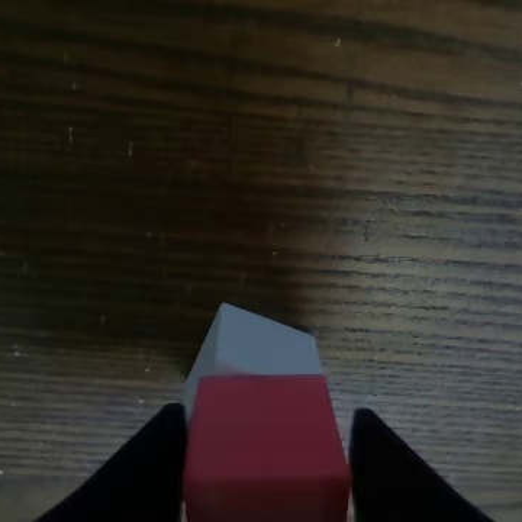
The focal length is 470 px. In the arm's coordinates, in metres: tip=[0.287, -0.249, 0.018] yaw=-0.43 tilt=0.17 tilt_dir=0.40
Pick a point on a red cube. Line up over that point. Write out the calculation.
Red cube: at (261, 457)
Where the gripper would land: (257, 359)
Gap right in the picture ~ -0.001 m
Gap up in the picture ~ 0.013 m (as if seen from straight overhead; perspective puts the point's pixel below the landing spot)
Picture right, in the arm's axes = (cos(yaw), sin(yaw)) = (cos(-0.43), sin(-0.43)) = (0.909, -0.417)
Picture up, in the arm's axes = (-sin(yaw), cos(yaw)) = (0.417, 0.909)
Move = gap right * picture right + gap up * picture up = -0.001 * (0.909, -0.417) + 0.013 * (0.417, 0.909) = (0.005, 0.012) m
New position = tip + move = (0.287, -0.249) + (0.005, 0.012) = (0.292, -0.237) m
Distance to move = sqrt(0.005**2 + 0.012**2) = 0.013 m
Lined up already (within 0.02 m)? 0.013 < 0.02, so yes
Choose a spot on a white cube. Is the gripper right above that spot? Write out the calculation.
White cube: at (261, 345)
Where the gripper would land: (257, 359)
Gap right in the picture ~ 0.000 m
Gap up in the picture ~ 0.011 m
Picture right, in the arm's axes = (cos(yaw), sin(yaw)) = (cos(-0.43), sin(-0.43)) = (0.909, -0.417)
Picture up, in the arm's axes = (-sin(yaw), cos(yaw)) = (0.417, 0.909)
Move = gap right * picture right + gap up * picture up = 0.000 * (0.909, -0.417) + 0.011 * (0.417, 0.909) = (0.005, 0.010) m
New position = tip + move = (0.287, -0.249) + (0.005, 0.010) = (0.292, -0.239) m
Distance to move = sqrt(0.005**2 + 0.010**2) = 0.011 m
Lined up (within 0.02 m)? 0.011 < 0.02, so yes
